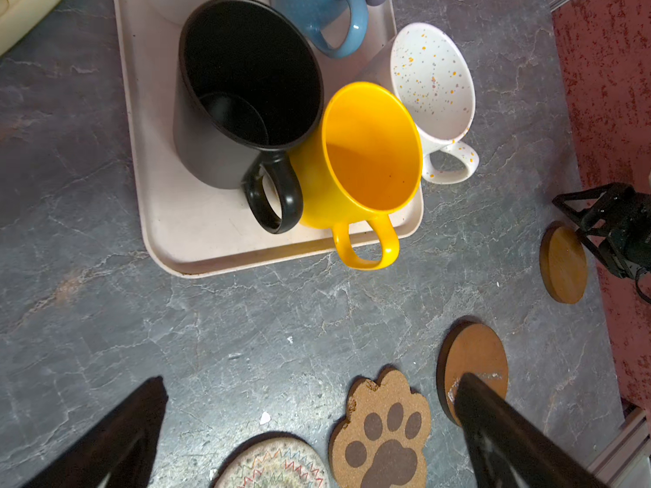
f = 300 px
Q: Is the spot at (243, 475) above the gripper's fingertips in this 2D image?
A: no
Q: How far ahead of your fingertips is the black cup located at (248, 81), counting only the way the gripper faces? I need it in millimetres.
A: 189 mm
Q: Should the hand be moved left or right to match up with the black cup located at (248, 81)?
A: left
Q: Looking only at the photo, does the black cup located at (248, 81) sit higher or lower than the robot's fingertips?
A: higher
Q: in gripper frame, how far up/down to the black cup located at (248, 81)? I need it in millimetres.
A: 76 mm up
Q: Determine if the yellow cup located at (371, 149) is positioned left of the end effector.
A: no
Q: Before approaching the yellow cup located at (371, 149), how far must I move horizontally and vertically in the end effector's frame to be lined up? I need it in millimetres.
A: 52 mm right, 30 mm up
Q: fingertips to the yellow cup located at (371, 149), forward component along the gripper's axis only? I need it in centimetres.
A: 17.8 cm
